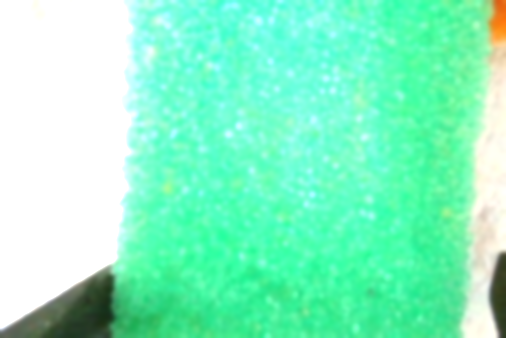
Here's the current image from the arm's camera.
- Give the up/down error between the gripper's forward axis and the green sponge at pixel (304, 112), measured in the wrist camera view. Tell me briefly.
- 1.4 inches up in the tool frame.
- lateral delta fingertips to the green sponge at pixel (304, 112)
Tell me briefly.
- Roughly 0.1 inches left for the green sponge at pixel (304, 112).
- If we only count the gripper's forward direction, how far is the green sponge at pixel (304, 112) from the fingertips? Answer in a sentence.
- It's 0.5 inches.
